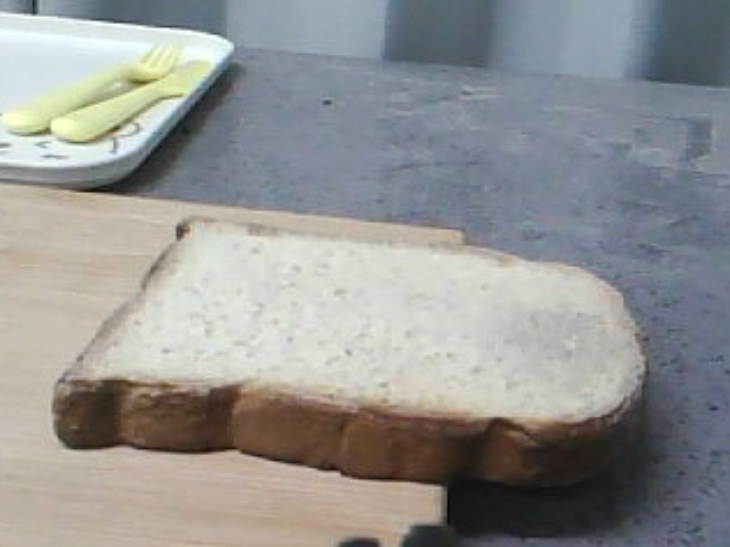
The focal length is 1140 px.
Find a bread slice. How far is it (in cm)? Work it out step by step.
Pixel: (362, 358)
Edge pixels: (100, 330), (640, 383)
Size in pixels = √((640 - 100)² + (383 - 330)²) = 543 px
Real size ≈ 13.4 cm
Depth = focal length × real size / size in pixels = 1140 × 13.4 / 543 = 28.1 cm
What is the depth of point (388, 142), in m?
0.567
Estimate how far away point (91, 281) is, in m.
0.351
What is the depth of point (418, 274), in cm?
33.0
